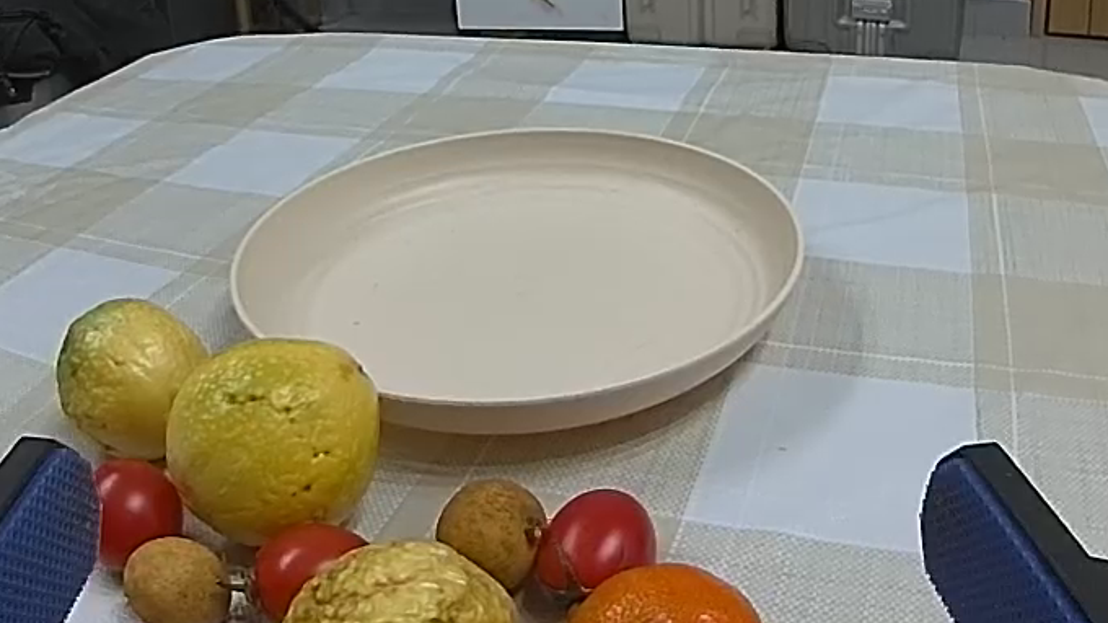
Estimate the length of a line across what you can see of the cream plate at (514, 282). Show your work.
Actual size: about 20.0 cm
Edge pixels: (232, 280), (795, 280)
Size in the image = 795 - 232 = 563 px
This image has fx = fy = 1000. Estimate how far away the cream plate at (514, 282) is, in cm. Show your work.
Depth = focal length * actual size / size in the image = 1000 * 20.0 / 563 = 35.5 cm
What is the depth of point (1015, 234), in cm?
38.4
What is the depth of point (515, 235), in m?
0.410
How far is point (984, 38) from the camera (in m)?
2.814
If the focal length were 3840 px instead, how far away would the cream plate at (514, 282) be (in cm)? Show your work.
Depth = focal length * actual size / size in the image = 3840 * 20.0 / 563 = 136.4 cm
